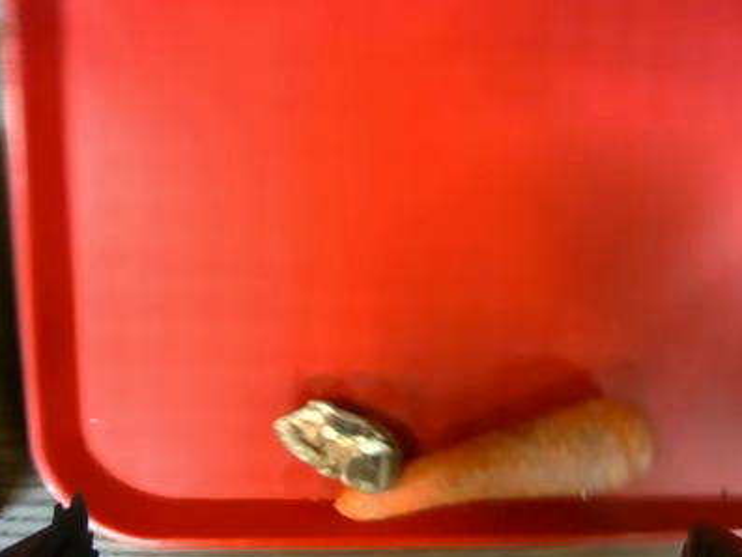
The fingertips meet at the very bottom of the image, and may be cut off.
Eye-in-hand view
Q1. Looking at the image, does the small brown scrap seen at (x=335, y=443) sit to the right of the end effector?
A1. No

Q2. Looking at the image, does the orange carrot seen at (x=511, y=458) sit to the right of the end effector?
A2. Yes

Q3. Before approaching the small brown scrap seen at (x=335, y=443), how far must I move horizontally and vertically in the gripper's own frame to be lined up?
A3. 2.1 cm to the left / 6.9 cm down

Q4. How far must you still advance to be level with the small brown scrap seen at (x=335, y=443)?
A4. 12.3 cm

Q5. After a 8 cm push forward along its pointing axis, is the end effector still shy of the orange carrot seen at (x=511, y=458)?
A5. Yes

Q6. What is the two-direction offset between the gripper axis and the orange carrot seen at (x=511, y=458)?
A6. 4.9 cm to the right / 7.8 cm down

